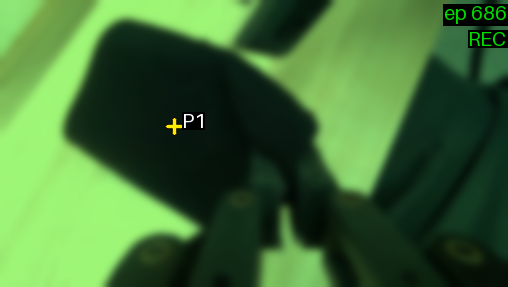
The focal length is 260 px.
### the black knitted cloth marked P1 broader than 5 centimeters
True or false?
True.

